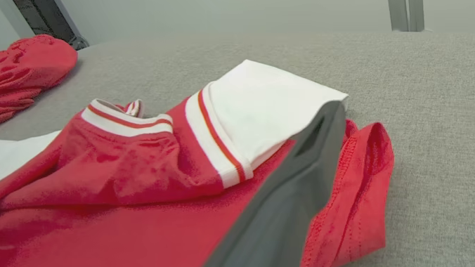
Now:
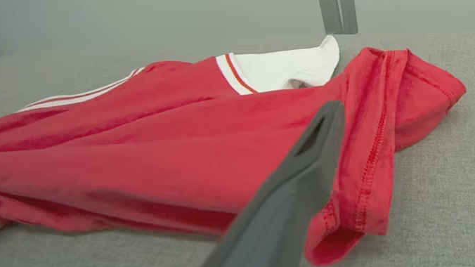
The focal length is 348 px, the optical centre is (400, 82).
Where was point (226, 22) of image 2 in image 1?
[297, 16]
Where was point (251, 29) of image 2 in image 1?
[320, 23]
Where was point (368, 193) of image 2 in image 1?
moved
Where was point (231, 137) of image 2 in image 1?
hidden
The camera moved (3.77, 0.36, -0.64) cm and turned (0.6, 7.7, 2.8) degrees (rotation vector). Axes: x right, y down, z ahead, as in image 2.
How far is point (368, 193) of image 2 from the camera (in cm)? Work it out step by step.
Match in image 1: it moved, so can't triangulate
Depth ~ 17.8 cm
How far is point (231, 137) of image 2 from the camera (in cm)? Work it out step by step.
Match in image 1: hidden, so can't triangulate
Depth ~ 23.2 cm
